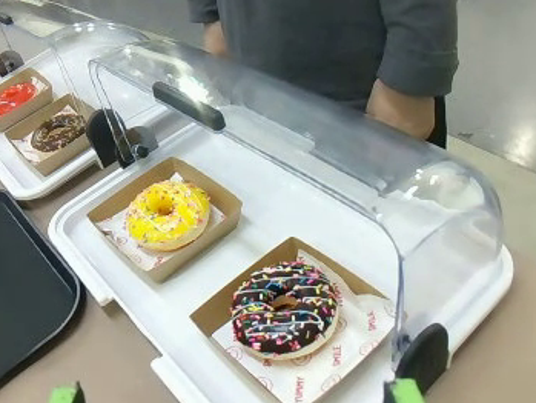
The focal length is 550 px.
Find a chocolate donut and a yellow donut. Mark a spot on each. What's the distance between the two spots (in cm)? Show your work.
Chocolate donut: at (284, 311), depth ≈ 45.5 cm
Yellow donut: at (169, 213), depth ≈ 60.3 cm
Offset in the image plane ≈ 13.6 cm
Depth offset = 60.3 − 45.5 = 14.8 cm
Straight-line distance = √(offset in the image plane² + depth offset²) = √(13.6² + 14.8²) = 20.1 cm
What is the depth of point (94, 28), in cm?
63.4
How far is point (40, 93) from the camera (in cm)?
90.5
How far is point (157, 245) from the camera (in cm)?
57.1
